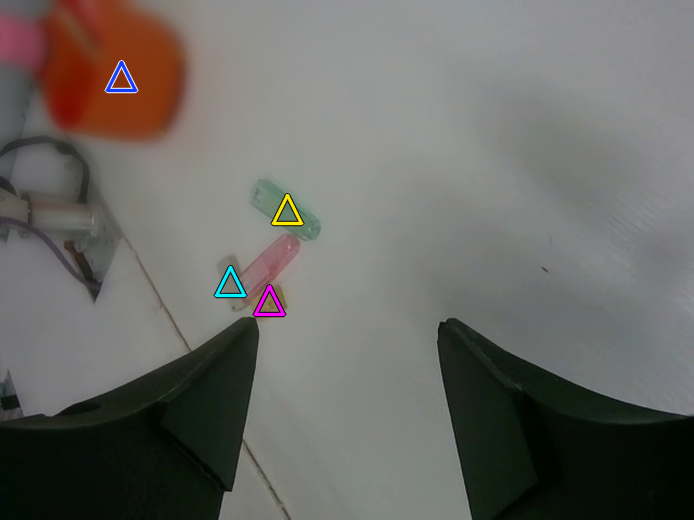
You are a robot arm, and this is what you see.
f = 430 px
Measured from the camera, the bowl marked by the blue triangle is 41 cm away.
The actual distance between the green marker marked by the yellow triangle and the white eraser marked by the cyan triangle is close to 11 cm.
